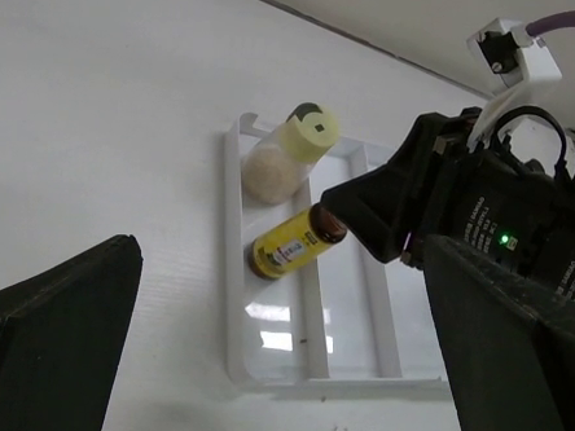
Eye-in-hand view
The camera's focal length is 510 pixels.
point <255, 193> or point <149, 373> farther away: Point <255, 193>.
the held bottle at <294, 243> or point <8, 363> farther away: The held bottle at <294, 243>.
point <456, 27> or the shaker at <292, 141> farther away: Point <456, 27>.
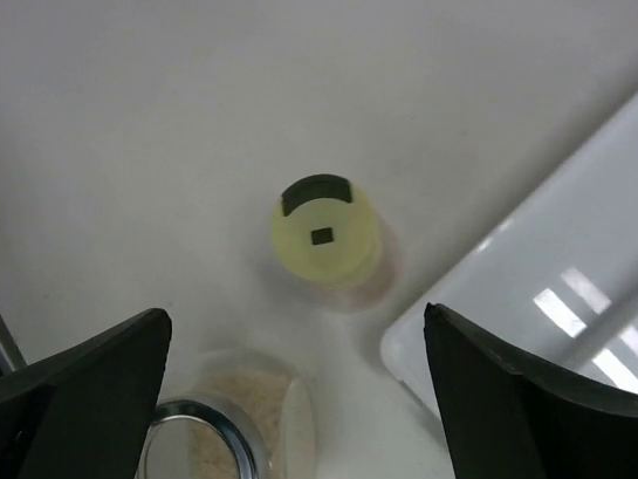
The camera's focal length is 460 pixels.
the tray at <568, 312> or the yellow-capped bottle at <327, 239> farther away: The tray.
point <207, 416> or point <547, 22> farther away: Point <547, 22>.
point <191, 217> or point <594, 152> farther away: Point <191, 217>.
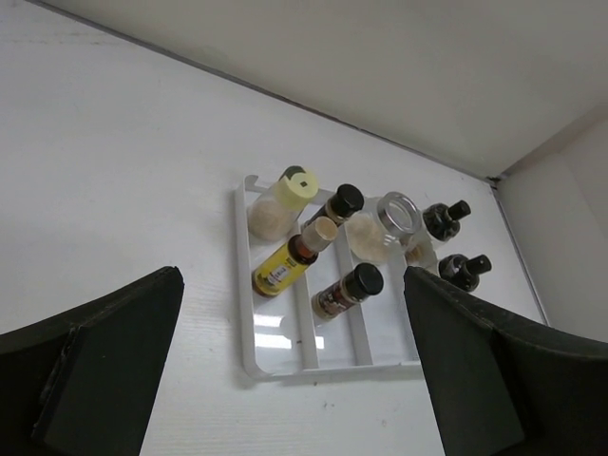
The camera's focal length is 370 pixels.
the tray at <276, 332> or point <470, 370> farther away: The tray at <276, 332>.
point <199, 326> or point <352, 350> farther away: Point <352, 350>.
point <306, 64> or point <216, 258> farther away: Point <306, 64>.
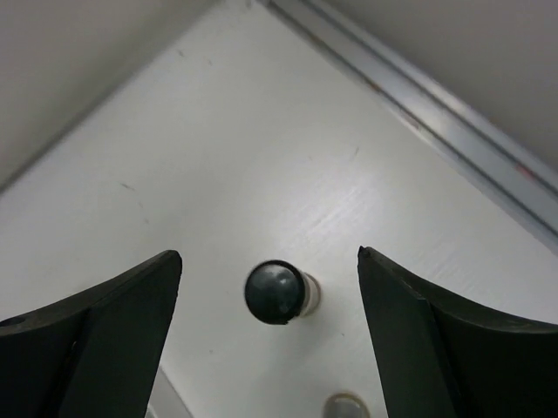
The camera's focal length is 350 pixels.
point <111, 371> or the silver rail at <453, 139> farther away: The silver rail at <453, 139>.
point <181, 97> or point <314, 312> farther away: Point <181, 97>.
